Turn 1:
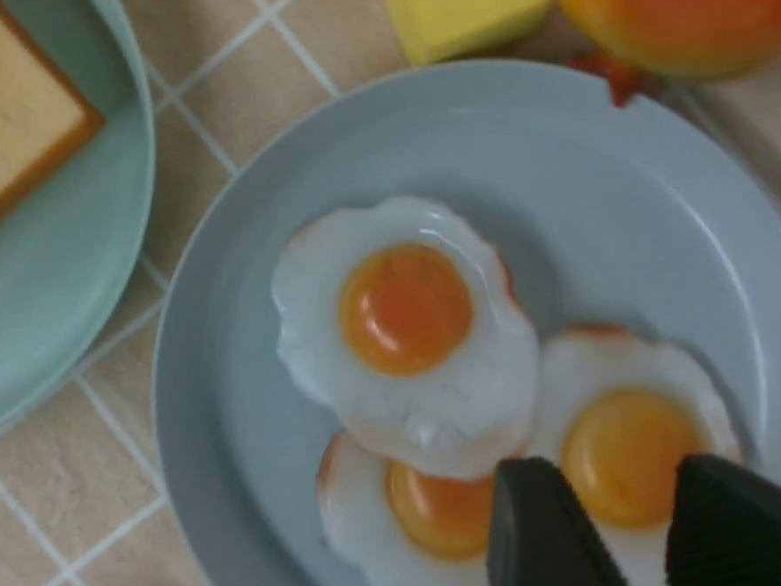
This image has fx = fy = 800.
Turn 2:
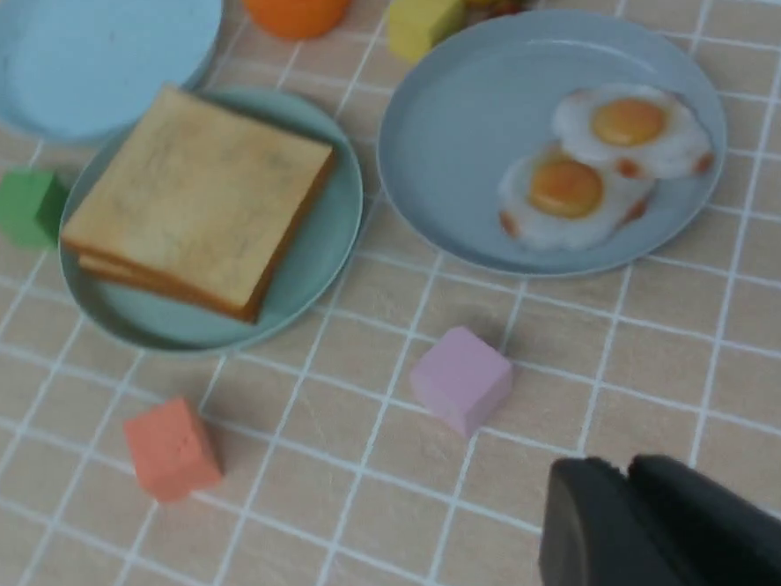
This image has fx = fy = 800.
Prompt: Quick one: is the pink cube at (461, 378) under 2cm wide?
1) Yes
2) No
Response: 2)

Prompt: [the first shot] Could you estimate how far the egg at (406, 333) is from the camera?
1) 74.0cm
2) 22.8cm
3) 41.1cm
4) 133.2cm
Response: 2)

